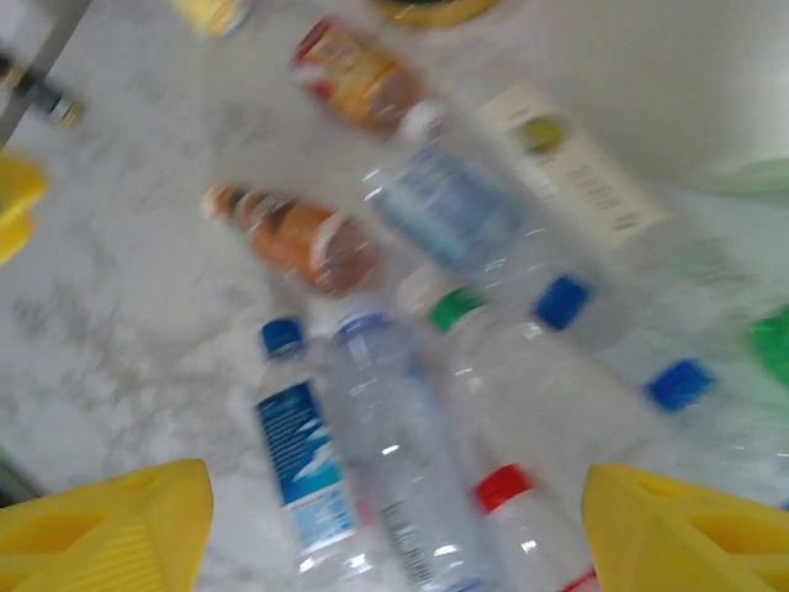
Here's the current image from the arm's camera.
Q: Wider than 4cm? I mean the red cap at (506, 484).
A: No
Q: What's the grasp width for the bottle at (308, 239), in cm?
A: Close to 4.6cm.
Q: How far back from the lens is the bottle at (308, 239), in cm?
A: Looks like 30.6cm.
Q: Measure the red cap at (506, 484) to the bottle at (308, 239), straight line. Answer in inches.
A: roughly 7.3in
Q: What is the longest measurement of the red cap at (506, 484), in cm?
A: Around 2.9cm, longest side.
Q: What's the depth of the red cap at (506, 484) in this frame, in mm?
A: Looks like 266mm.
